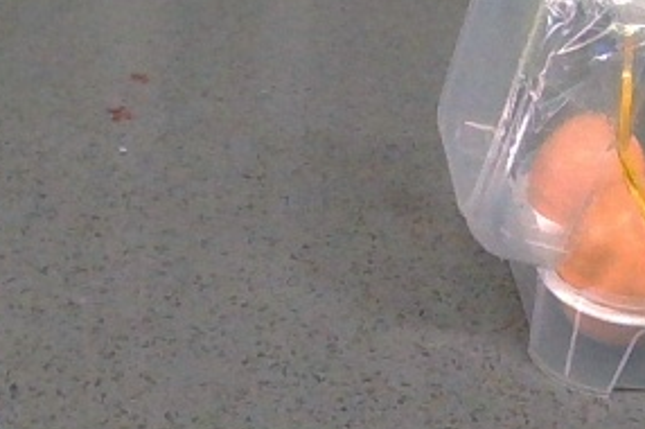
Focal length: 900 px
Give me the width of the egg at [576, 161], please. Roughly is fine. 31 millimeters
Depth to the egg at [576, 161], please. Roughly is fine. 245 millimeters
